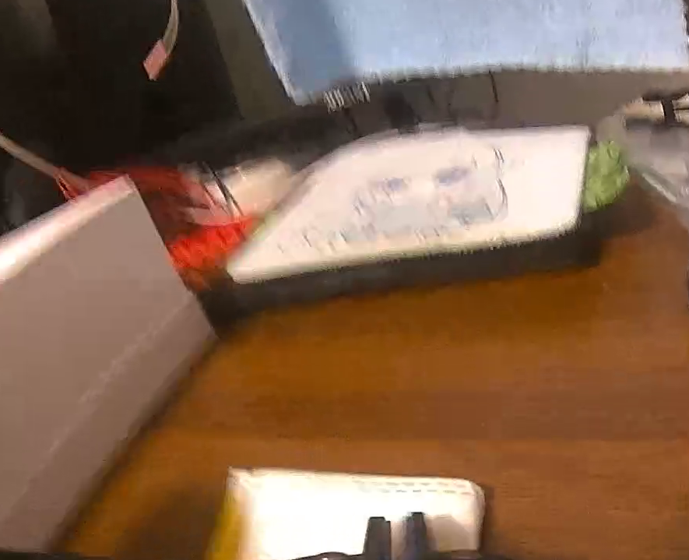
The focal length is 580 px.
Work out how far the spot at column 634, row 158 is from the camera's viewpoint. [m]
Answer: Approximately 0.341 m
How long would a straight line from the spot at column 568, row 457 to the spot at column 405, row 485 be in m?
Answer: Approximately 0.056 m
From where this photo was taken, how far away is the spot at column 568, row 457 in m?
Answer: Approximately 0.174 m
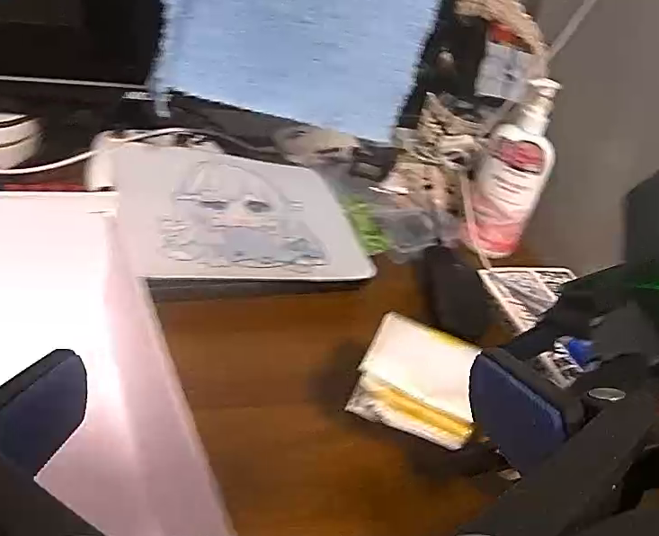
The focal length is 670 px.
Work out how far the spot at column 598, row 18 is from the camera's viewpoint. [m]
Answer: Approximately 0.645 m
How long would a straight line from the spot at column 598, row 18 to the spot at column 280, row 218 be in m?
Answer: Approximately 0.405 m
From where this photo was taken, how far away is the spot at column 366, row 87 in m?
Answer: Approximately 0.661 m
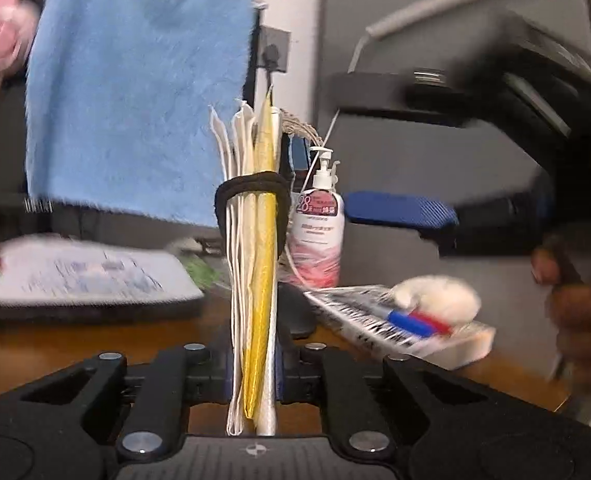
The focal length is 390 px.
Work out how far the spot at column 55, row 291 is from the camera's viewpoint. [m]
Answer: Approximately 0.309 m
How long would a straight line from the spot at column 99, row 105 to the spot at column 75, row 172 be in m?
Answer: Approximately 0.093 m
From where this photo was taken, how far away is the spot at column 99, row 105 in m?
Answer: Approximately 0.425 m
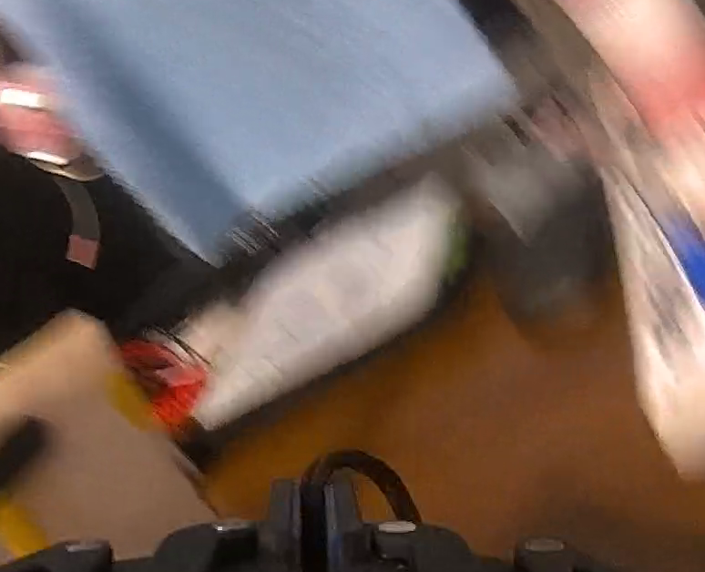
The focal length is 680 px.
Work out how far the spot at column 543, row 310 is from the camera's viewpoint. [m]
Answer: Approximately 0.313 m
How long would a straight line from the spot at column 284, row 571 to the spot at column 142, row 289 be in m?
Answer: Approximately 0.623 m
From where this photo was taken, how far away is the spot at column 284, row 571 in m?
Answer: Approximately 0.088 m
